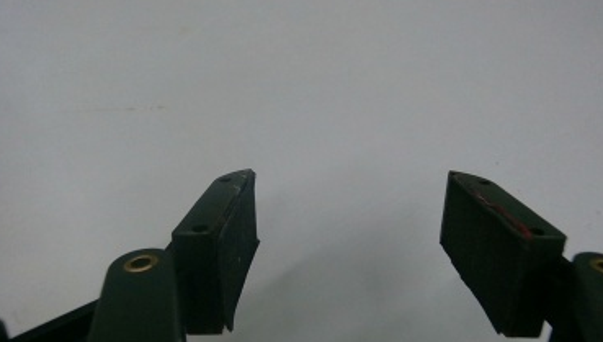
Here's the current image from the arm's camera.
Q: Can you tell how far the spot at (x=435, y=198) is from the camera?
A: Approx. 0.14 m
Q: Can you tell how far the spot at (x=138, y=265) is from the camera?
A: Approx. 0.07 m
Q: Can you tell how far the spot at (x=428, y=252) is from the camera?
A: Approx. 0.13 m
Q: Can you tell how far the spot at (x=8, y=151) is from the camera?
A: Approx. 0.15 m
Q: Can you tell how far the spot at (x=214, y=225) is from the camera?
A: Approx. 0.07 m
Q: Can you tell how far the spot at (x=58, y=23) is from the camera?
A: Approx. 0.22 m
